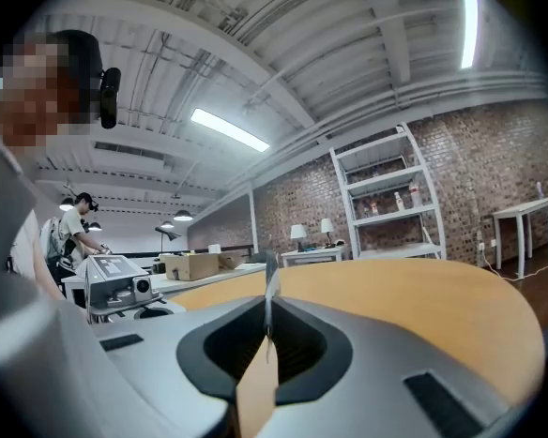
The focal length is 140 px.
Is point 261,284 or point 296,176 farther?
point 296,176

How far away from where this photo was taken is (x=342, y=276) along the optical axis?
49.2cm

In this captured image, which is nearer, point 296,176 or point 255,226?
point 296,176

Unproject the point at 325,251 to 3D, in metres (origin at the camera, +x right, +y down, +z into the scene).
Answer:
(0.571, 0.365, 1.504)

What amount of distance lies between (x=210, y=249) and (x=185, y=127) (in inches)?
76.62

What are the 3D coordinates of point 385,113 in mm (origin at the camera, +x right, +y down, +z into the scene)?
(1734, -1642, 1571)

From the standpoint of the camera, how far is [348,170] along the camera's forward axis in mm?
1930

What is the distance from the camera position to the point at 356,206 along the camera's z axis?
1920mm

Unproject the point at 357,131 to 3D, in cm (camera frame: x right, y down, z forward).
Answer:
(135.6, -141.0, 188.8)

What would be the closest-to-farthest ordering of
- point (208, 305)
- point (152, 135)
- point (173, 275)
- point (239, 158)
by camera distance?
point (208, 305) → point (173, 275) → point (152, 135) → point (239, 158)

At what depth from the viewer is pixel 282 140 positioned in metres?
2.417

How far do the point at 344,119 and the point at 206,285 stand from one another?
2.502 metres

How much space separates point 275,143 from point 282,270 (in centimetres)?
239.8

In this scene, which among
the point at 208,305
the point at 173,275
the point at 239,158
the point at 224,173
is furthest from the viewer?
the point at 224,173

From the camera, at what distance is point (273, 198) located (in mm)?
2912

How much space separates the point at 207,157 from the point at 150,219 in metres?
3.591

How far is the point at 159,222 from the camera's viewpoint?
4.171 meters

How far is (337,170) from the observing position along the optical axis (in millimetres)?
1544

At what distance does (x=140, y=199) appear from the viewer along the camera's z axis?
11.531ft

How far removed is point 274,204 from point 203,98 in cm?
218.3

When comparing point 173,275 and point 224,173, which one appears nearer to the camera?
point 173,275

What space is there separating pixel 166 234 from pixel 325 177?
92.65 inches

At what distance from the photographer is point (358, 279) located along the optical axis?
0.411 meters
